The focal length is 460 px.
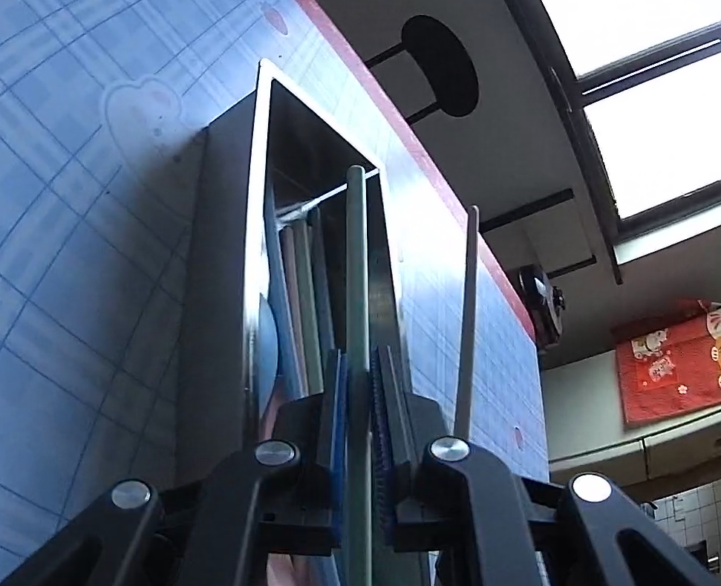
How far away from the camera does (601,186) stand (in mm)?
1404

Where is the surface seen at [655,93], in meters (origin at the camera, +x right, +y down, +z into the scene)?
(0.957, -0.615, 1.148)

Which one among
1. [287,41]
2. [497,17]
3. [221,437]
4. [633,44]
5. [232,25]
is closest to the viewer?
[221,437]

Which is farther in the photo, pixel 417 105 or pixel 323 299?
pixel 417 105

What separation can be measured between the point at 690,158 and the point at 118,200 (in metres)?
1.799

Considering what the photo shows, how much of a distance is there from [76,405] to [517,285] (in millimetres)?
1293

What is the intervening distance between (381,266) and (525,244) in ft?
4.638

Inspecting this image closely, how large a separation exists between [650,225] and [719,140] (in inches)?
17.98

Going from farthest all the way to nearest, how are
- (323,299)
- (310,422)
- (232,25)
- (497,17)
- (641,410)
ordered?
(641,410) → (497,17) → (232,25) → (323,299) → (310,422)

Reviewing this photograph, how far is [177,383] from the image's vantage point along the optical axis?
0.144 meters

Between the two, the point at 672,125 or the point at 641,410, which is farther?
the point at 641,410

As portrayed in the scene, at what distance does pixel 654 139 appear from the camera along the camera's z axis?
1.280 meters

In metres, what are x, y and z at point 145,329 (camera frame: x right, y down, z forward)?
(-0.070, 0.013, 0.139)

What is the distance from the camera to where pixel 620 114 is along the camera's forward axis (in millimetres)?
1235

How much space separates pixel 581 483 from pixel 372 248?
16.6cm

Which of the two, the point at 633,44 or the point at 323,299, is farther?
the point at 633,44

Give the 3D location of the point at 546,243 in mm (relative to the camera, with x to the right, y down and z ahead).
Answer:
(650, -162, 1501)

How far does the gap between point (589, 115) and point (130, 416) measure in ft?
4.984

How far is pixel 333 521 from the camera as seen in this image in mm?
73

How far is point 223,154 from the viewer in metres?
0.171

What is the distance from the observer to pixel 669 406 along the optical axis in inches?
55.37

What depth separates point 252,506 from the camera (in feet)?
0.221

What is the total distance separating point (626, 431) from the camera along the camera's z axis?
4.846 ft
